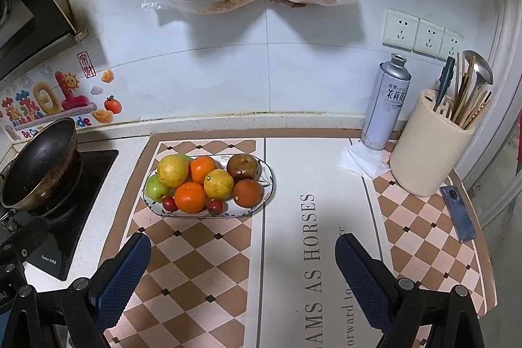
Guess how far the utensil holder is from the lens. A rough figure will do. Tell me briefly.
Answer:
336 mm.
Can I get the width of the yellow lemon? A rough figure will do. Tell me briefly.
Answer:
60 mm, roughly.
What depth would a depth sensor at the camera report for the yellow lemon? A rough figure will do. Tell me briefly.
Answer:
Estimated at 411 mm.
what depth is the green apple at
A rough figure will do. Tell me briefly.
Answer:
Looks like 435 mm.
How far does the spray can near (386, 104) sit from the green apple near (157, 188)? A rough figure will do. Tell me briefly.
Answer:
approx 521 mm
